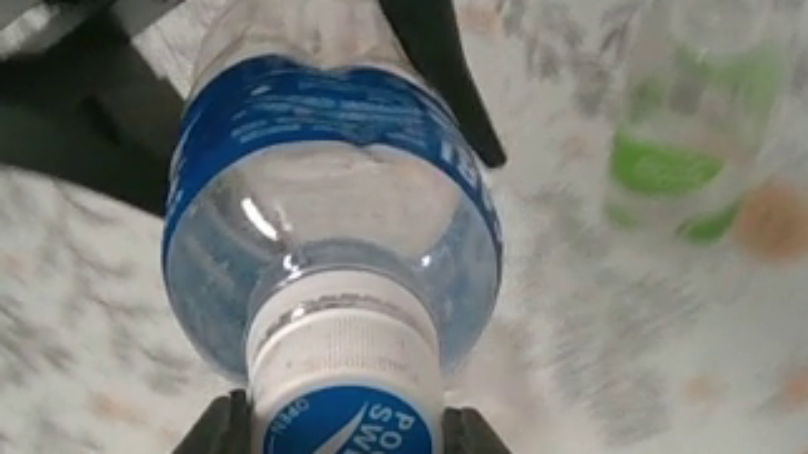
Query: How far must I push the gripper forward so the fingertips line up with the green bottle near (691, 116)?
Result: 197mm
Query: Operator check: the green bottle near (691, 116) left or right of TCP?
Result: right
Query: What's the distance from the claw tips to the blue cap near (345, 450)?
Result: 10mm
